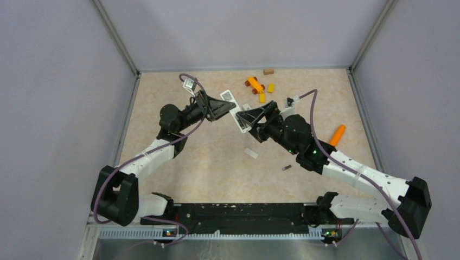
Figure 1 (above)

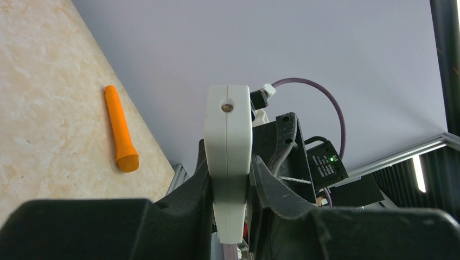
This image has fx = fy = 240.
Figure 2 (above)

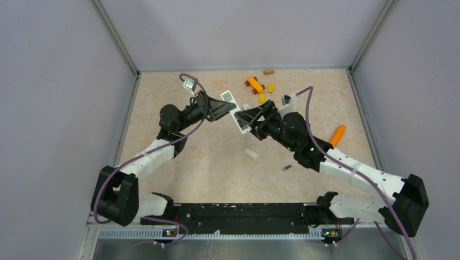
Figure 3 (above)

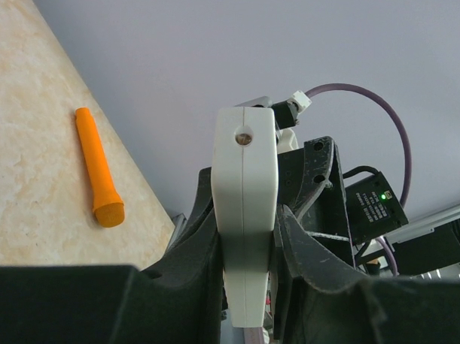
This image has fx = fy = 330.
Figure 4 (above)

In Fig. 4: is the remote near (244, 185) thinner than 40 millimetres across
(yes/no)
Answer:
yes
